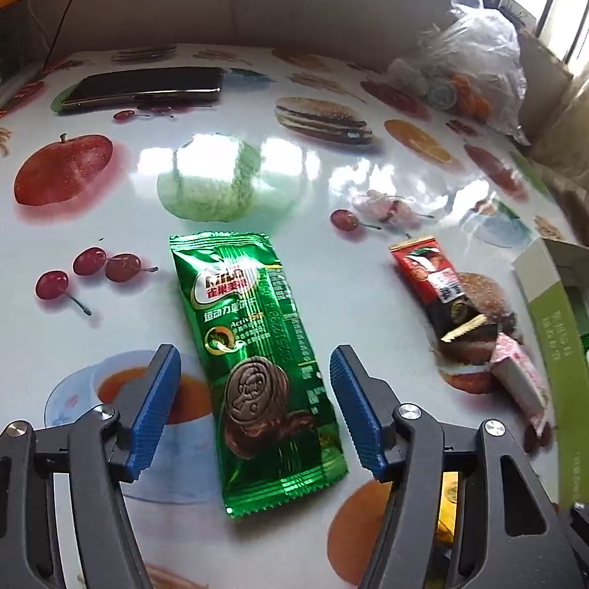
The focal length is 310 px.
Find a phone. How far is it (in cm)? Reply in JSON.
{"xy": [177, 83], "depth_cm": 25.4}
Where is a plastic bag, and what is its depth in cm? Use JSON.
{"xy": [465, 67], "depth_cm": 27.9}
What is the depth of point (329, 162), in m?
0.217
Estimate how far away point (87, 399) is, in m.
0.114
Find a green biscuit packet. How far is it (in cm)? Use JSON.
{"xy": [278, 444], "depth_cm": 10.3}
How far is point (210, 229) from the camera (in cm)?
17.0
